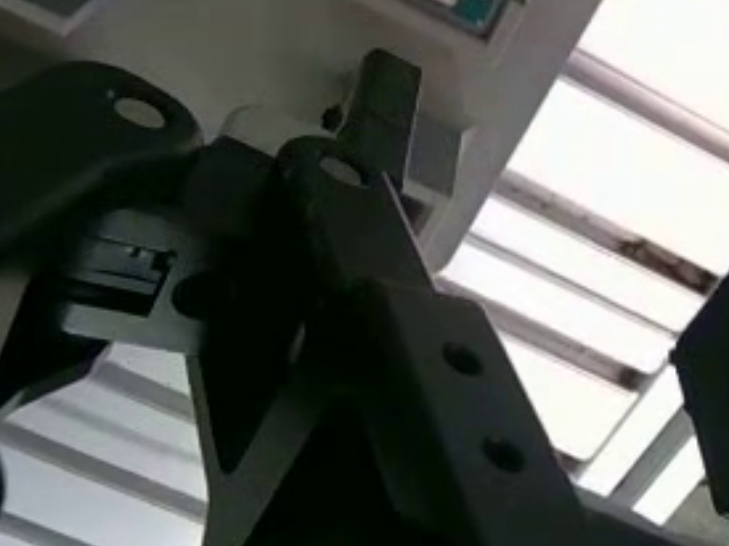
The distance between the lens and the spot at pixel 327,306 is 10 cm.
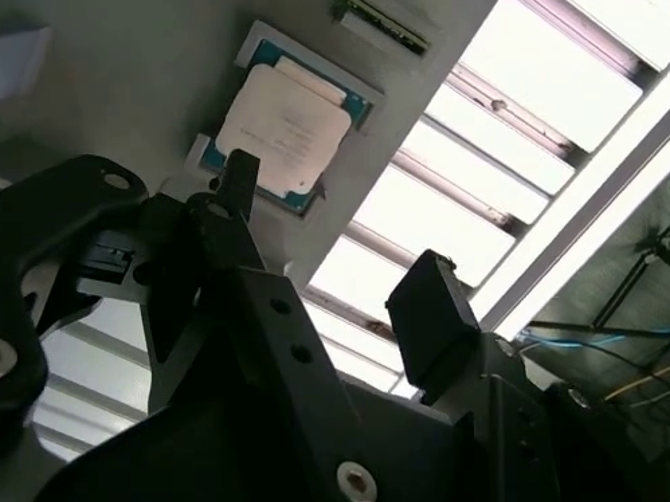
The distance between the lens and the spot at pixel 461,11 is 20 cm.
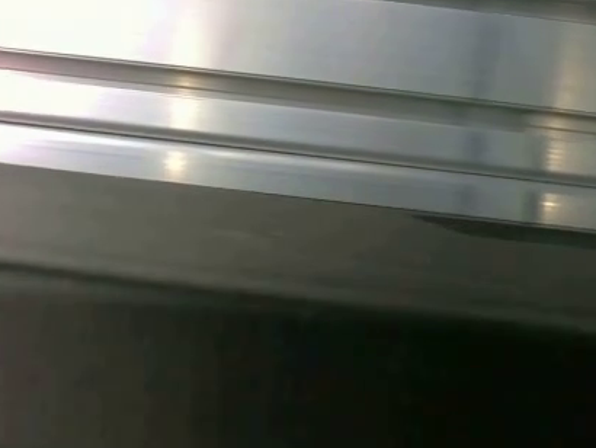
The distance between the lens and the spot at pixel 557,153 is 20 cm.
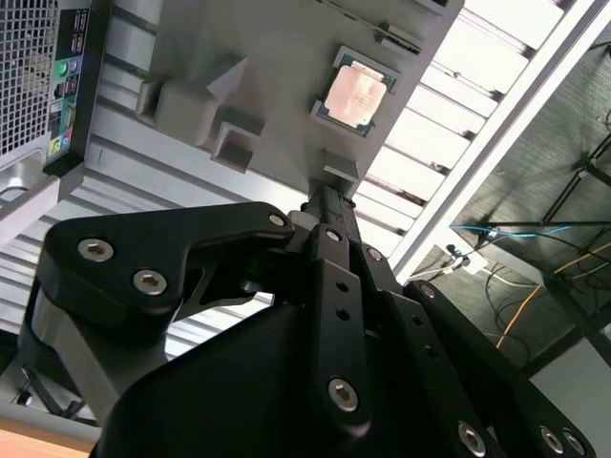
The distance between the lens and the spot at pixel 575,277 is 145 cm.
